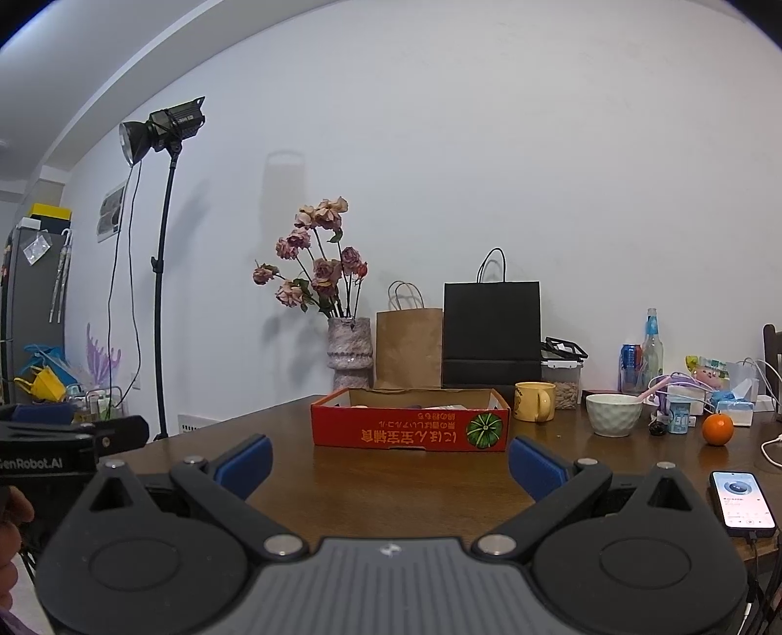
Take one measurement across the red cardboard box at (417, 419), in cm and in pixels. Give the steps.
Physical size ≈ 32.2 cm
Edges: (311, 419), (508, 420)
Size in pixels = √((508 − 311)² + (420 − 419)²) = 197 px
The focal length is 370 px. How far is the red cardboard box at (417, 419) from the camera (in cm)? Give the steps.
Depth = focal length × physical size / size in pixels = 370 × 32.2 / 197 = 60.5 cm
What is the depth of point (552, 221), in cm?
92.6
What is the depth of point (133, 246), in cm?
154.5
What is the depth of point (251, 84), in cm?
126.3
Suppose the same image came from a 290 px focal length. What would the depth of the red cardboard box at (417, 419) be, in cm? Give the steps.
Depth = focal length × physical size / size in pixels = 290 × 32.2 / 197 = 47.4 cm
